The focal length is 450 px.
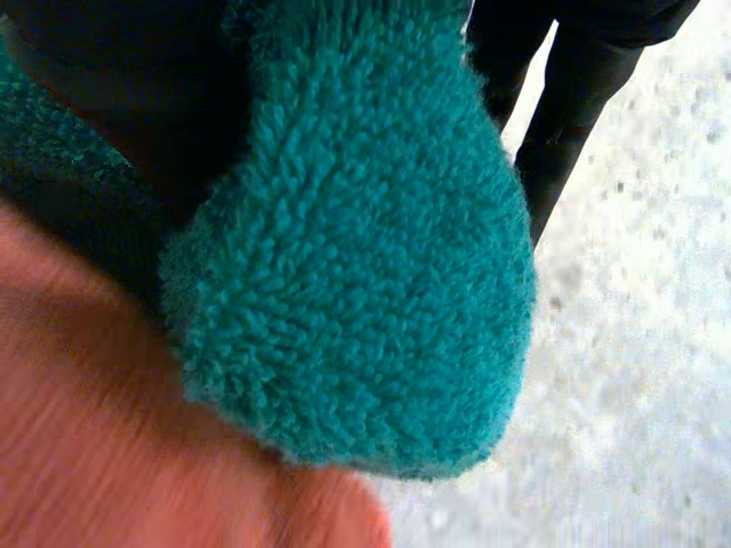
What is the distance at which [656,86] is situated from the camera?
0.482 meters

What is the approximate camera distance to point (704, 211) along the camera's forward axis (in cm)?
46.3

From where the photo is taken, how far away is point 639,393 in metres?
0.449

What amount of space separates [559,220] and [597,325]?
0.116 meters

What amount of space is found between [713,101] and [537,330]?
0.310 metres

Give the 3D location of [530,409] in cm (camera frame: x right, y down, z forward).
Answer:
(17.2, 14.2, 45.6)

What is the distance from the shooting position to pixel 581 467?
0.447 m

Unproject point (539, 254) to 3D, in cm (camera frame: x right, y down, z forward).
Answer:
(18.7, -1.7, 47.2)

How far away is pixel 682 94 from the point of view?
0.478 m

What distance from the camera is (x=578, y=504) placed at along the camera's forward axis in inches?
17.45

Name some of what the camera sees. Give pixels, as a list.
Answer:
- orange cloth [103, 456]
- teal cloth [366, 264]

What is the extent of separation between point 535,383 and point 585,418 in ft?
0.196

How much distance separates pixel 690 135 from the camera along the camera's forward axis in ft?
1.551

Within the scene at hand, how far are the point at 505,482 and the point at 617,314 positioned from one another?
0.206m

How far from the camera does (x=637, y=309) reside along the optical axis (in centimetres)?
45.8
